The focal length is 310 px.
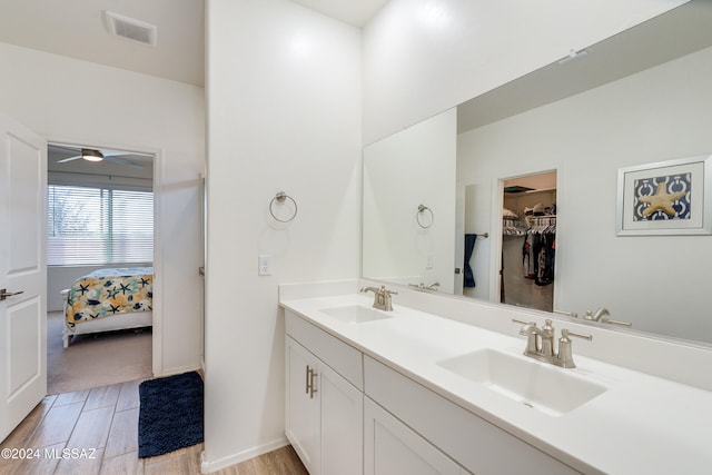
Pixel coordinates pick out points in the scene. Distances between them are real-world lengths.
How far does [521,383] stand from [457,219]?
78 cm

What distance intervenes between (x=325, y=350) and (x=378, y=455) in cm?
47

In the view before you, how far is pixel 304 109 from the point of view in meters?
1.99

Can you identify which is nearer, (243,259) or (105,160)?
(243,259)

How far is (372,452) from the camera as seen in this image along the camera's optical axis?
1.08 m

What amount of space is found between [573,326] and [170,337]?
319 cm

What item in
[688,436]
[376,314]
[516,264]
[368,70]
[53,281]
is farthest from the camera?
[53,281]

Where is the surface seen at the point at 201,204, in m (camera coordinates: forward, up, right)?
(3.12, 0.33, -1.54)

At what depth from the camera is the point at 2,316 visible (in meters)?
1.92

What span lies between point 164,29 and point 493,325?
2.89 metres

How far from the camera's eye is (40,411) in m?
2.27

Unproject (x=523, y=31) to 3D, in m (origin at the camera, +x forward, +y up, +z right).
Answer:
(1.25, 0.82, 0.67)

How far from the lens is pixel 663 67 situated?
0.92 meters

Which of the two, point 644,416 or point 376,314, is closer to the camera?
point 644,416

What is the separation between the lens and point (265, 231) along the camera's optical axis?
72.9 inches

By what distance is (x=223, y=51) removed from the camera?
173 cm

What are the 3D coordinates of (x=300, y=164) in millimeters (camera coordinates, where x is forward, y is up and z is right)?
(1977, 466, -349)

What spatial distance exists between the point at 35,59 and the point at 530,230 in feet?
12.2

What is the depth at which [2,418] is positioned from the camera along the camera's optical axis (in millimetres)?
1903

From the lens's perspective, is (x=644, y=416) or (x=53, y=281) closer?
(x=644, y=416)

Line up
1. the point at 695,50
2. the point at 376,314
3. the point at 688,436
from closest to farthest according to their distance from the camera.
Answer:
1. the point at 688,436
2. the point at 695,50
3. the point at 376,314

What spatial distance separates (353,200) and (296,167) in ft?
1.52

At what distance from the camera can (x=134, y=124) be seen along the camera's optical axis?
2814 millimetres
